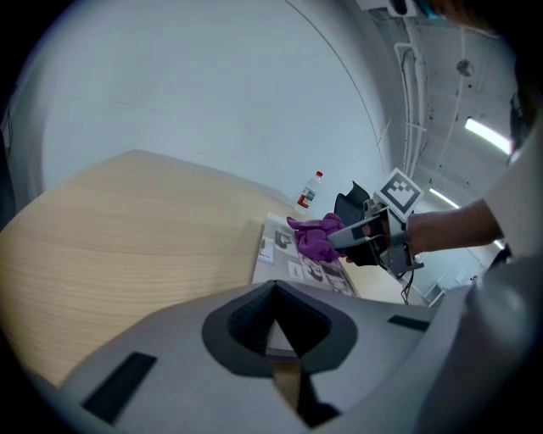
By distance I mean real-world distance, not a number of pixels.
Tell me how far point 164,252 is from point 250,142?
83.4cm

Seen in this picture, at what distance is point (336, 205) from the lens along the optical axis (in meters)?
0.970

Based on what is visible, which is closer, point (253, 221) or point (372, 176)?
point (253, 221)

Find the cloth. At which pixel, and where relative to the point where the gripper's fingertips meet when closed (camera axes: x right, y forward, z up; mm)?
(318, 240), offset (68, 87, 16)

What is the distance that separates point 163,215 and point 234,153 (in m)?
0.707

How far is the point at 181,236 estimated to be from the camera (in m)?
0.166

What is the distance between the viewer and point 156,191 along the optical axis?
229 millimetres

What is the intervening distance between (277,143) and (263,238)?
883 millimetres

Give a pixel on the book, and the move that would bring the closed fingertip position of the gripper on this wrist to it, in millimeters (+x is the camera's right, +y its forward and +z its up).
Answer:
(293, 261), offset (22, 62, -9)

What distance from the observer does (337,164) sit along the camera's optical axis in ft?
4.387

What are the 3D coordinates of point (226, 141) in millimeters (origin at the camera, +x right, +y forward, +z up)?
(-273, 691, 465)

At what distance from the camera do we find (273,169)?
97.0 centimetres

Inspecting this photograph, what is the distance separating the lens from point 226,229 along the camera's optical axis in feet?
0.786

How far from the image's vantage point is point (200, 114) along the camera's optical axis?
1.745 feet

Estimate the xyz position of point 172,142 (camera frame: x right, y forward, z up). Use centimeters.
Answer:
(-53.9, 53.5, 40.6)

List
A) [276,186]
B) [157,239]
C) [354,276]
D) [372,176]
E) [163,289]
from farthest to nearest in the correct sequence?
1. [372,176]
2. [276,186]
3. [354,276]
4. [157,239]
5. [163,289]

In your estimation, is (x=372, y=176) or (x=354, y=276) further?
(x=372, y=176)

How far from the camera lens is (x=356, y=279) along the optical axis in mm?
284

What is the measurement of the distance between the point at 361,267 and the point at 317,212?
130.6 cm
